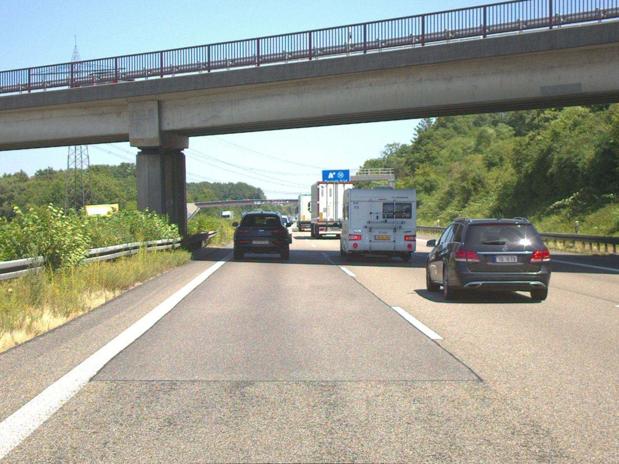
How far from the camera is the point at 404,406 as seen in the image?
10731 mm

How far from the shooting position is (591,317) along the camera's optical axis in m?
20.1

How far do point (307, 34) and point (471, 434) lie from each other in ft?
116

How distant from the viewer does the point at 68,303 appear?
1982 cm

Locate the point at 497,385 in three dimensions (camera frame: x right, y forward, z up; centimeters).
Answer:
(171, 1206, -138)

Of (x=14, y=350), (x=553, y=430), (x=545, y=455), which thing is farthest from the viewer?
(x=14, y=350)

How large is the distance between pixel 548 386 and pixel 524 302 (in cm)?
1165

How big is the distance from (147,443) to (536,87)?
31093 millimetres

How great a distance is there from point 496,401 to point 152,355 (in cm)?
469

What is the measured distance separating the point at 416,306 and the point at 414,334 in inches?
213

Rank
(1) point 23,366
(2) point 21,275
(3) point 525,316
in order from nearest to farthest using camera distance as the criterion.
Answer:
(1) point 23,366
(3) point 525,316
(2) point 21,275

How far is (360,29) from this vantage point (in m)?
43.4

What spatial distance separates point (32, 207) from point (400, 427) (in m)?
16.4

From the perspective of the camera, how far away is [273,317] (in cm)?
1990

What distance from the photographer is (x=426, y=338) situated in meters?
16.8

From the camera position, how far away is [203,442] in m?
8.94

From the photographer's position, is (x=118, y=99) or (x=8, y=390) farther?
(x=118, y=99)

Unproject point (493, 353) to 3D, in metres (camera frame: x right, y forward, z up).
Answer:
(2.05, 14.82, -1.35)

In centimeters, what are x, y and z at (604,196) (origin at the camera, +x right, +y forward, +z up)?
(1634, 7360, 197)

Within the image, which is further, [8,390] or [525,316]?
[525,316]

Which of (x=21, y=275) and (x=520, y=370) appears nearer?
(x=520, y=370)

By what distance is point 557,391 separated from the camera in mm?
11776

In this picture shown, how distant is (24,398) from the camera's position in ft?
36.4
